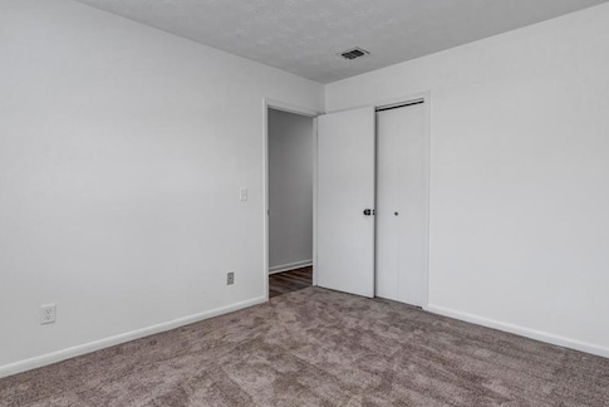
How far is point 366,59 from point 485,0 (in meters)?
1.31

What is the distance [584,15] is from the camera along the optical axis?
7.86ft

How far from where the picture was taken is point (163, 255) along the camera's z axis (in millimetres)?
3063

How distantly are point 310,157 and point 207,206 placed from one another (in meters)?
2.68

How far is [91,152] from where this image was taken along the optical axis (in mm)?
2688

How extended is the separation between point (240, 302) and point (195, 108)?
75.5 inches

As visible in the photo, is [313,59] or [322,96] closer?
[313,59]

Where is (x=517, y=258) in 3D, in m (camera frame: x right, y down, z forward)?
(1.78, 0.46, 2.76)

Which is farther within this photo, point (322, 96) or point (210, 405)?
point (322, 96)

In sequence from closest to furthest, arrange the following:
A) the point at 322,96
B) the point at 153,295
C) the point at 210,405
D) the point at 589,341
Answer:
the point at 210,405 < the point at 589,341 < the point at 153,295 < the point at 322,96

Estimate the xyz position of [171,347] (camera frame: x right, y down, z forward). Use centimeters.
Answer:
(-100, 110, 274)

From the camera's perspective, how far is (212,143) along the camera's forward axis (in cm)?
336

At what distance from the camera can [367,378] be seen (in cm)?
217

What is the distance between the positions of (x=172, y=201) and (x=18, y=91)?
4.04 ft

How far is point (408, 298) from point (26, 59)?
3.72 metres

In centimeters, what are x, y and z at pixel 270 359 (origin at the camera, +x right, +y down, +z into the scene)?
(-23, 110, 247)

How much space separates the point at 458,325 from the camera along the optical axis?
2982 millimetres

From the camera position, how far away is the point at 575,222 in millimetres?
2459

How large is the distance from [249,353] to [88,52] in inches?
98.1

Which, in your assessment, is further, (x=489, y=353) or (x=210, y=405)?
(x=489, y=353)

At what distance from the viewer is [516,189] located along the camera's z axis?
2760mm

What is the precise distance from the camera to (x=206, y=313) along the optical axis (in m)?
3.31

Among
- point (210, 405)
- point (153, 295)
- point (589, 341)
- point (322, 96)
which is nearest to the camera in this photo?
point (210, 405)
